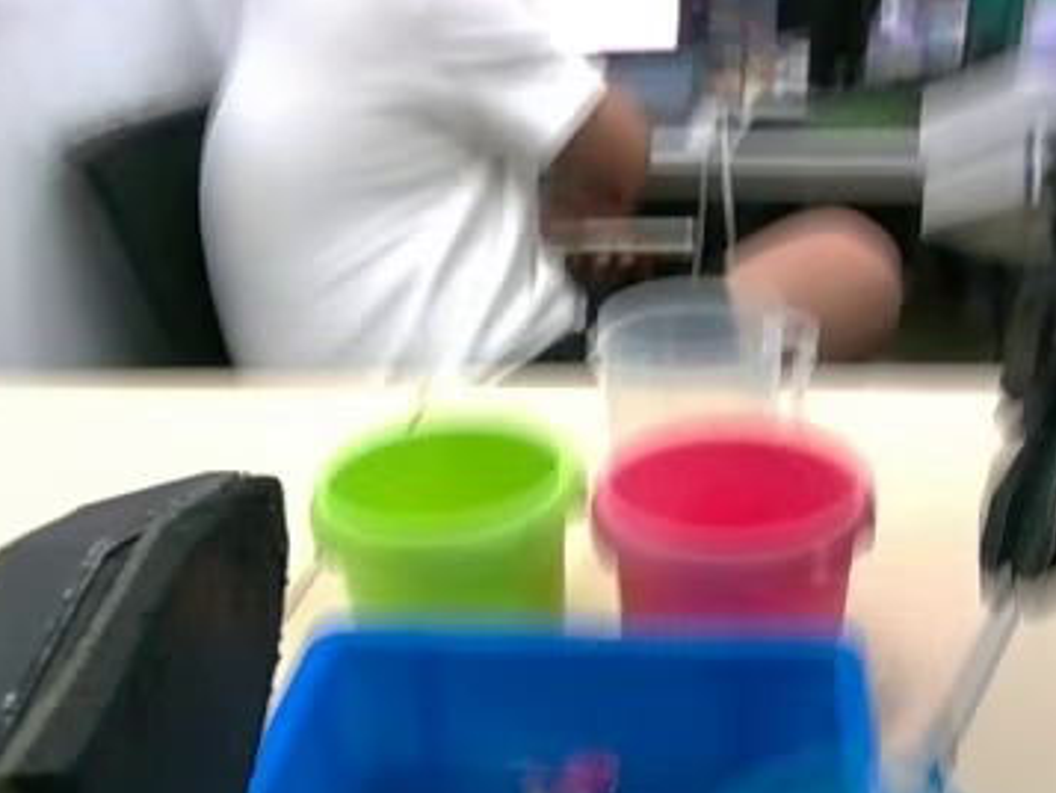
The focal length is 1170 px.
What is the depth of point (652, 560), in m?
0.42
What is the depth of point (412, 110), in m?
1.02
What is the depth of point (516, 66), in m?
1.01
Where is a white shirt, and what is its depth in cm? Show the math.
Pixel: (397, 108)
Edges: (221, 105), (568, 137)
Size in the image = sqrt((568 - 221)**2 + (137 - 105)**2) = 348 px
Physical size ~ 32.2 cm
Distance from the camera = focal length * physical size / size in the image = 1170 * 32.2 / 348 = 108.3 cm
